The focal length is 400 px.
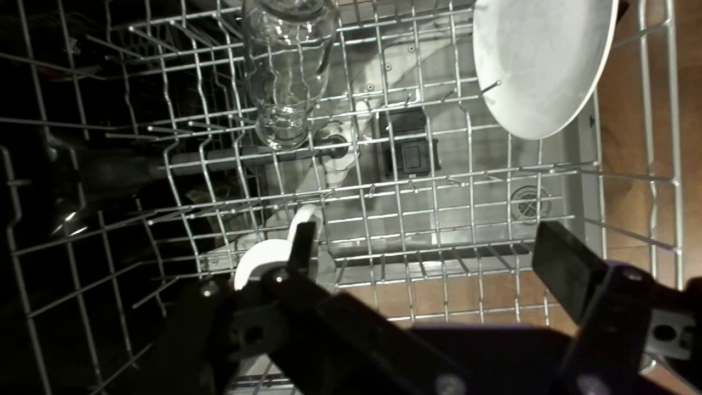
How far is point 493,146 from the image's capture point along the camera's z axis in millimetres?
448

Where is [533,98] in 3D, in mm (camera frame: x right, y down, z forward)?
(140, -78, 313)

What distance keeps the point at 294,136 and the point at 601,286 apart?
0.362 meters

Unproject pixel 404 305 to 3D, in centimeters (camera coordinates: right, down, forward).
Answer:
(6.1, 12.8, 48.3)

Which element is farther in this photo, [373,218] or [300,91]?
[373,218]

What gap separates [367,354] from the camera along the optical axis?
0.259 feet

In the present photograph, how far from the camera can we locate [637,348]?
0.264 ft

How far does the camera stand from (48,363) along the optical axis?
1.188 ft

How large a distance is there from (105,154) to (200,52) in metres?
0.152

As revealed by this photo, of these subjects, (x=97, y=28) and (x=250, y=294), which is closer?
(x=250, y=294)

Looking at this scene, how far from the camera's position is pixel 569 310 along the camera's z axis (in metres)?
0.134

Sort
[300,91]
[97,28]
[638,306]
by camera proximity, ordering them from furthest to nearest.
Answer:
[97,28], [300,91], [638,306]

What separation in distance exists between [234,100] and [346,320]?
43.1 centimetres

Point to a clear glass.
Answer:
(288, 77)

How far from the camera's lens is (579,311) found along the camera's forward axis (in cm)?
12.9

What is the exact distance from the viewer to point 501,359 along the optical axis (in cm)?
8.5

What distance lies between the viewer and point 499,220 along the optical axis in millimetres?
462

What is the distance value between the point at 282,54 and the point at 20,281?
0.962ft
